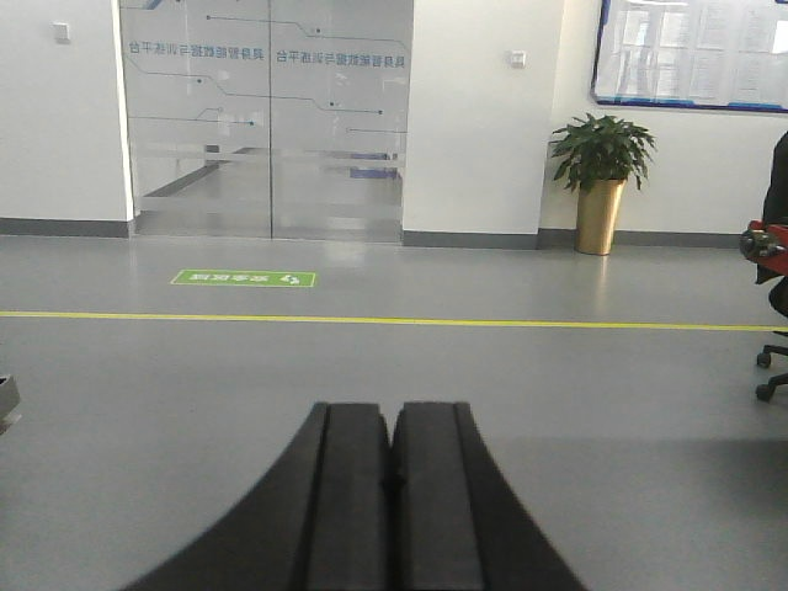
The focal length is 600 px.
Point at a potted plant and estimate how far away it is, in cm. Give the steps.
Position in the image: (603, 150)
Endpoints: (576, 249), (610, 115)
Apparent size = √((610 − 576)² + (249 − 115)²) = 138 px
True size ≈ 90.6 cm
Distance = focal length × true size / apparent size = 600 × 90.6 / 138 = 393.9 cm
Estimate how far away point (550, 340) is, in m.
2.60
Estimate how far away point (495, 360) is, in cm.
237.2
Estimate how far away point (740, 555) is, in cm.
139.1
